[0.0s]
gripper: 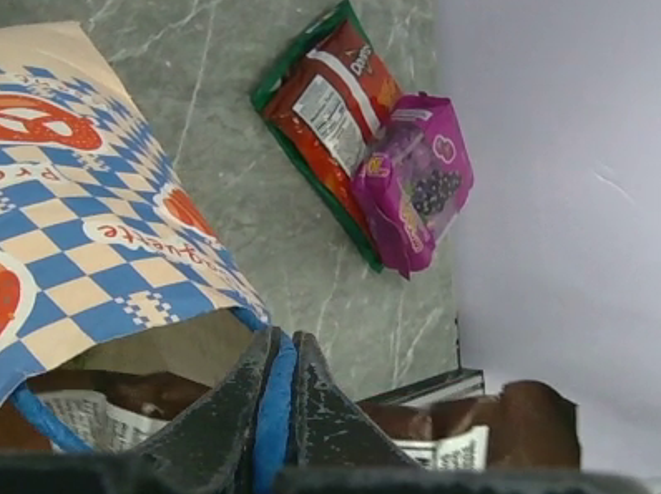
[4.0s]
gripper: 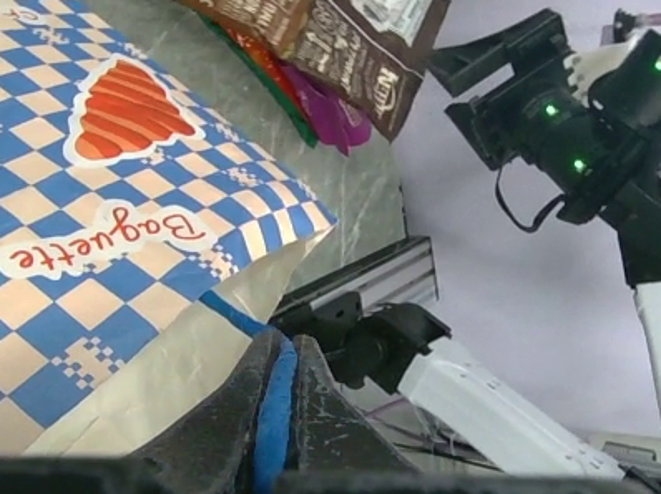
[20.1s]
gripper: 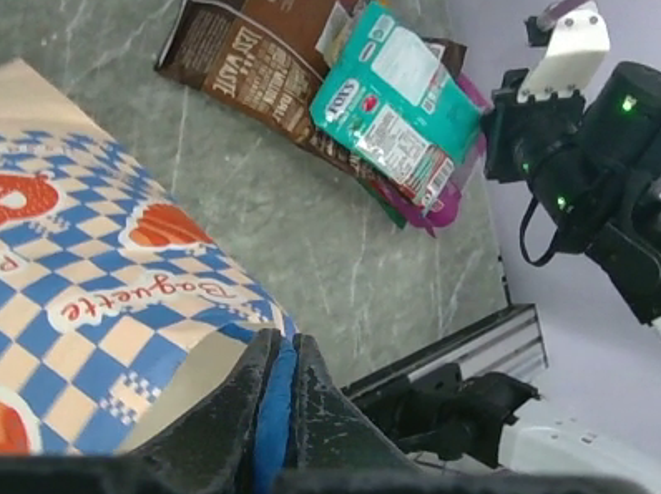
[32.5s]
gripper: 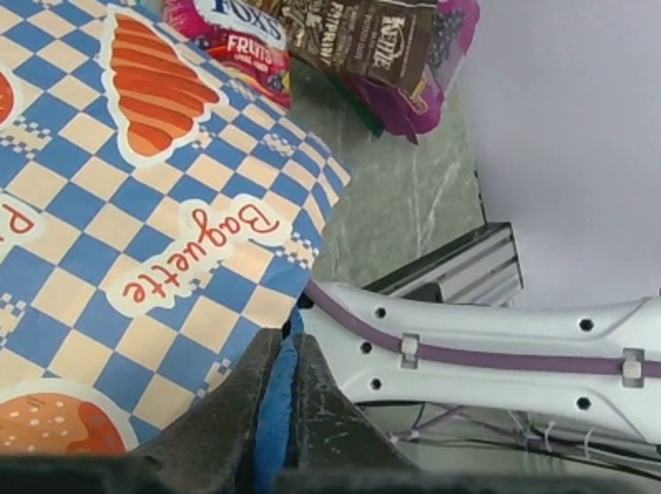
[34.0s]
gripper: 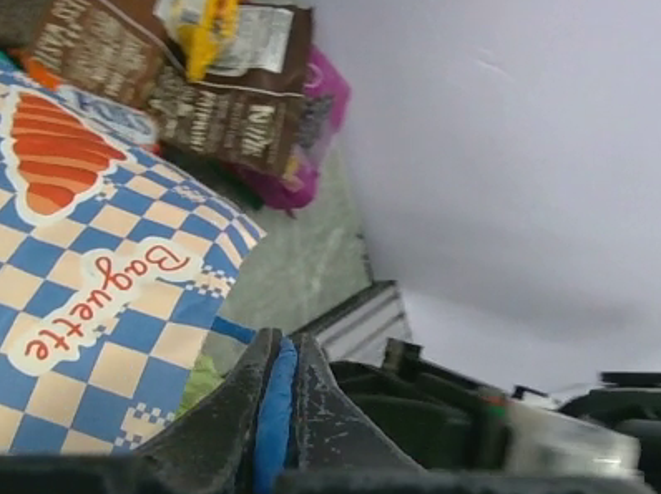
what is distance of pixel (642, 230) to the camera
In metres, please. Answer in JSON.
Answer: {"result_m": 0.722}
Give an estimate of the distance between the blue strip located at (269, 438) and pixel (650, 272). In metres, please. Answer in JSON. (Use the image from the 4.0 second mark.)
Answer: {"result_m": 0.435}
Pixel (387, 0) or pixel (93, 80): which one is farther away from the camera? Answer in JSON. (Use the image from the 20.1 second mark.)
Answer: {"result": "pixel (387, 0)"}
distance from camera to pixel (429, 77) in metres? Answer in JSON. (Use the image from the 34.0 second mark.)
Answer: {"result_m": 0.798}
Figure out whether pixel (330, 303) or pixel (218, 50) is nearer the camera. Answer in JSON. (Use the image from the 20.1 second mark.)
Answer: {"result": "pixel (218, 50)"}
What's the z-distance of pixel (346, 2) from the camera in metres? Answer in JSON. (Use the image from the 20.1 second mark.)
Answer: {"result_m": 0.671}
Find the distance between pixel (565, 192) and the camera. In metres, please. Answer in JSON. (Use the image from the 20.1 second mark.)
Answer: {"result_m": 0.490}
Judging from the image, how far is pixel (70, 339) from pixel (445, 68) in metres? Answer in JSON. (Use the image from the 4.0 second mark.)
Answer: {"result_m": 0.465}
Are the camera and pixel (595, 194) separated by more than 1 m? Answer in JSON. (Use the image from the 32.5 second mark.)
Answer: {"result": false}
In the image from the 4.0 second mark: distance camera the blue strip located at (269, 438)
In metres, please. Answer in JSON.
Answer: {"result_m": 0.087}
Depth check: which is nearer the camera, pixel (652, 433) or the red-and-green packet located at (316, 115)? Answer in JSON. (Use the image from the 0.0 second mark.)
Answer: {"result": "red-and-green packet located at (316, 115)"}
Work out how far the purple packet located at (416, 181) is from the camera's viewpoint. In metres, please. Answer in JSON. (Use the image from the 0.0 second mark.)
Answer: {"result_m": 0.692}
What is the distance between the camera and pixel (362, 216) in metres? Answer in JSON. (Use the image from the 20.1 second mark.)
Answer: {"result_m": 0.712}
